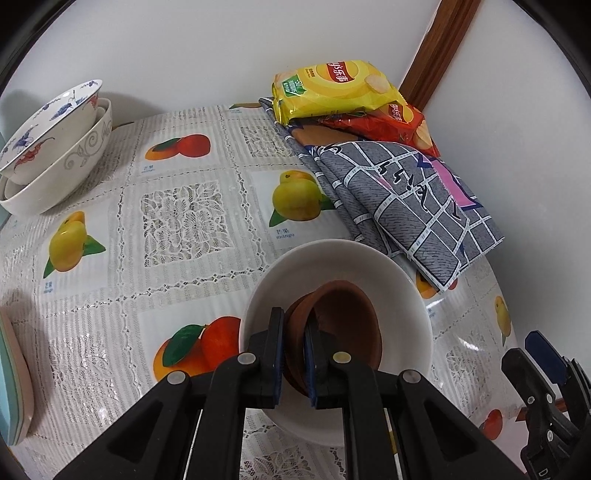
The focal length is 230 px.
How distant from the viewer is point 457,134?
34.9 centimetres

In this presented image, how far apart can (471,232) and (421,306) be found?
0.697 feet

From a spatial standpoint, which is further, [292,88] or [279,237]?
[292,88]

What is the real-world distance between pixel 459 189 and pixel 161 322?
40.7 centimetres

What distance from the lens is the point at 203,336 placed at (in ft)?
0.49

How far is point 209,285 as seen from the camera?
167 mm

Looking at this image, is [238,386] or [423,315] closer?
[238,386]

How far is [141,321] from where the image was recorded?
0.459 ft

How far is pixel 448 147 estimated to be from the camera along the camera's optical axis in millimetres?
383

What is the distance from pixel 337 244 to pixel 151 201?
17.8cm

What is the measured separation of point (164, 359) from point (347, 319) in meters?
0.13

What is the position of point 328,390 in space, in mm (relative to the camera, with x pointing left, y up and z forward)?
(-12, -46, 68)

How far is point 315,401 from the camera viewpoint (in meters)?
0.07

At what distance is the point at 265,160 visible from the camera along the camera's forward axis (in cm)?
24.7

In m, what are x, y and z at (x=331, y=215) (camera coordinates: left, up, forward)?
(-0.041, 0.044, 0.232)

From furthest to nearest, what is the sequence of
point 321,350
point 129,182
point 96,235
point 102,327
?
1. point 129,182
2. point 96,235
3. point 102,327
4. point 321,350

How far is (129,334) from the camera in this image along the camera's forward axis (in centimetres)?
13.2

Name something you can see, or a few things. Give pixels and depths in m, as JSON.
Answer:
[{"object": "folded checked cloth", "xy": [406, 206], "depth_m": 0.180}, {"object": "red chip bag", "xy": [398, 122], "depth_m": 0.280}, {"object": "yellow chip bag", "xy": [332, 92], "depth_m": 0.238}, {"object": "larger white bowl", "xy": [406, 291], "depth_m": 0.140}, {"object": "table", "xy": [192, 265], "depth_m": 0.171}, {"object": "brown bowl", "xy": [343, 324], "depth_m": 0.133}]
